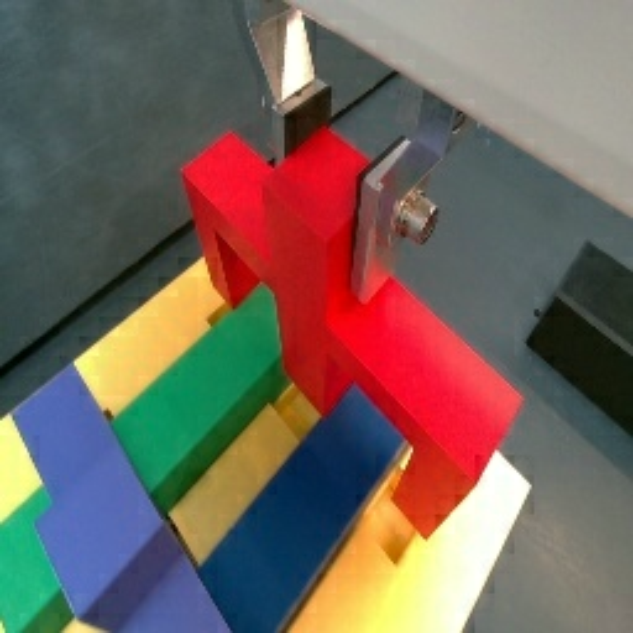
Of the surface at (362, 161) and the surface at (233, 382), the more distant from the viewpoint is the surface at (233, 382).
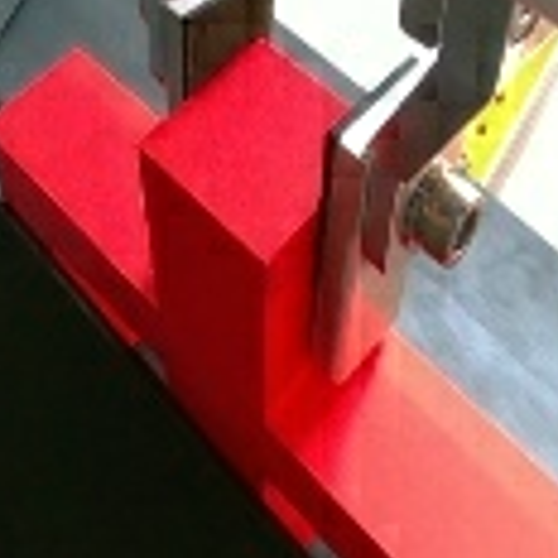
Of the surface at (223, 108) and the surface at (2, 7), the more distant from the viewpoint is the surface at (2, 7).
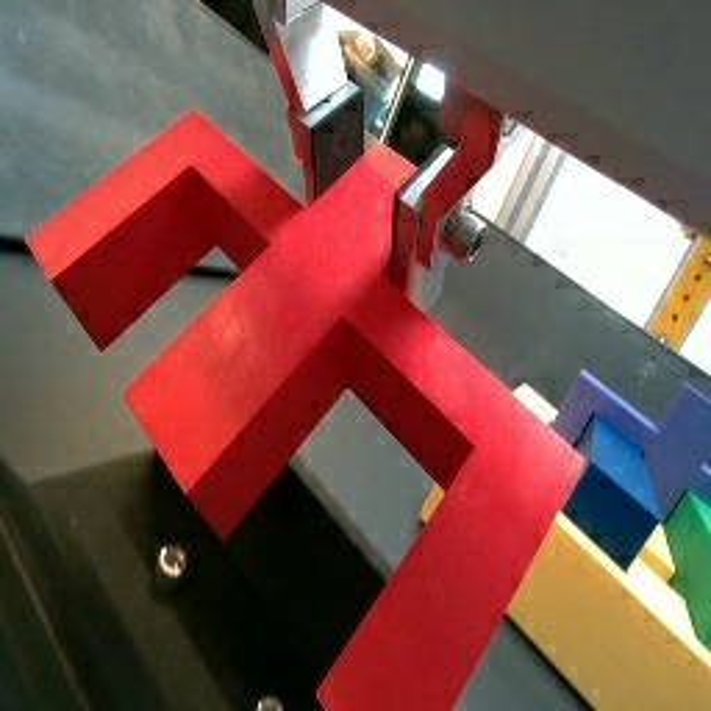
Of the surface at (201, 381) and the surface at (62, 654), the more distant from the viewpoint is the surface at (201, 381).
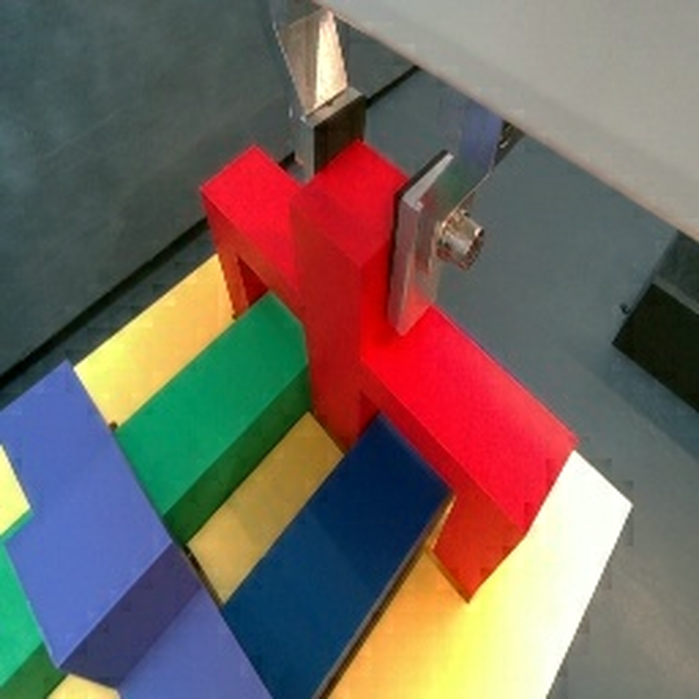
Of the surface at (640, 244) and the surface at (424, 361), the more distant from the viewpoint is the surface at (640, 244).
